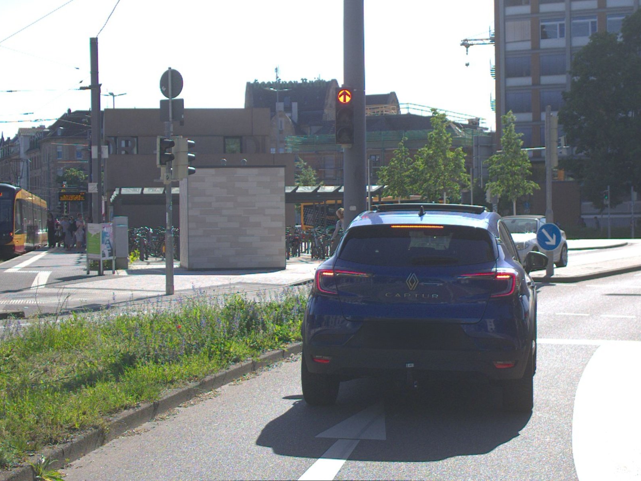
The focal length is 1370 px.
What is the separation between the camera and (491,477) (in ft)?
26.6

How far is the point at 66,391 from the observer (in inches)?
401

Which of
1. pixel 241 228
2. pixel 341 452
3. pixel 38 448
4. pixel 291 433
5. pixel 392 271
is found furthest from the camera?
pixel 241 228

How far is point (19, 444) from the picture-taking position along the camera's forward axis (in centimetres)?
785

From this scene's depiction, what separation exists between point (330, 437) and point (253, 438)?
1.72 ft

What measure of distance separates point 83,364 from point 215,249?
83.7 ft

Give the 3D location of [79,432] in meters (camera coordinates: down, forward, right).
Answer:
(1.19, 8.59, -1.51)

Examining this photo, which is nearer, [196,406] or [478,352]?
[478,352]

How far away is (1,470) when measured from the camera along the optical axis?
7.47 metres

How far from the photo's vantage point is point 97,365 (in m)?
11.9

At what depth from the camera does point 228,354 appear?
1284 centimetres

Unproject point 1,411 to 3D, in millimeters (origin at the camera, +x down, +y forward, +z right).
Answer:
(1180, 9538, -2219)

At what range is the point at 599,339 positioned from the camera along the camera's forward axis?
16782mm

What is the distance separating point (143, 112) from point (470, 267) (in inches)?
2604

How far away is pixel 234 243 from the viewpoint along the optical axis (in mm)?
37855

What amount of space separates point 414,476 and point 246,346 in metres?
5.21

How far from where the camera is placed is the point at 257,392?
11726mm

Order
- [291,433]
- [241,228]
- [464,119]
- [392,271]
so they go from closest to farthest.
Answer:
[291,433]
[392,271]
[241,228]
[464,119]

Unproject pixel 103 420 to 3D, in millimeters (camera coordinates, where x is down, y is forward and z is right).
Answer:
(1173, 9014, -1423)

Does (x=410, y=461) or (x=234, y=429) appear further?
(x=234, y=429)

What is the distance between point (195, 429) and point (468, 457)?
2036 millimetres

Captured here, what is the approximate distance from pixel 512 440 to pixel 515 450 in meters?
0.29

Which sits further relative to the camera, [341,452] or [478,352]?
[478,352]
